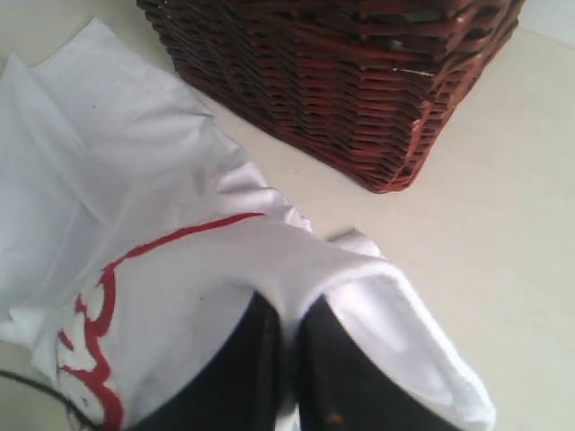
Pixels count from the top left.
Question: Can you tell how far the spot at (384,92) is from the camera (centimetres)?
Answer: 26.2 centimeters

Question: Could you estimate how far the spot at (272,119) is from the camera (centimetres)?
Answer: 40.4 centimeters

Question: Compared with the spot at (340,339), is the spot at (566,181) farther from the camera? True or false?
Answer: true

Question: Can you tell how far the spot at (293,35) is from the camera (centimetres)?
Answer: 24.8 centimeters

